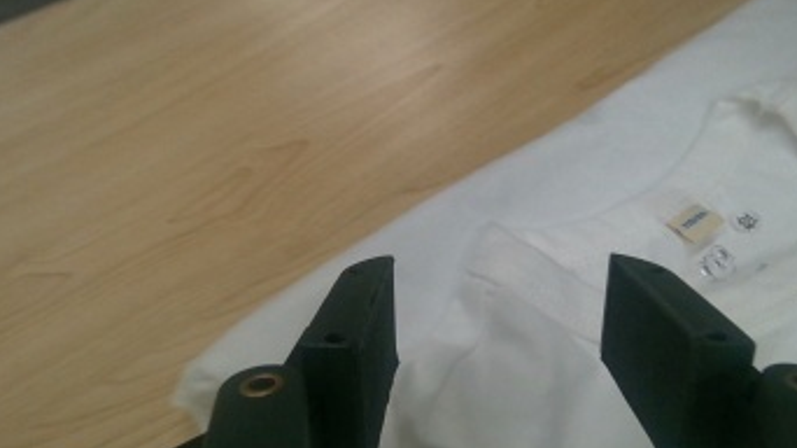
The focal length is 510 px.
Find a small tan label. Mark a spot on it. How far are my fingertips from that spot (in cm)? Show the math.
Where the fingertips would meet: at (491, 299), depth ~ 11.4 cm
Small tan label: at (695, 225), depth ~ 17.8 cm
Ahead = object depth - fingertip depth = 17.8 - 11.4 = 6.4 cm
Right of the fingertips ~ 7.8 cm
Down from the fingertips ~ -2.2 cm
Distance = sqrt(ahead**2 + right**2 + down**2) = sqrt(6.4**2 + 7.8**2 + (-2.2)**2) = 10.3 cm
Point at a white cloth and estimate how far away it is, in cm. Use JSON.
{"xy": [779, 124], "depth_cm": 20.1}
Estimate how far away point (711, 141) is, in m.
0.198
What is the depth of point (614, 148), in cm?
19.8
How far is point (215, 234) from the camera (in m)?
0.187
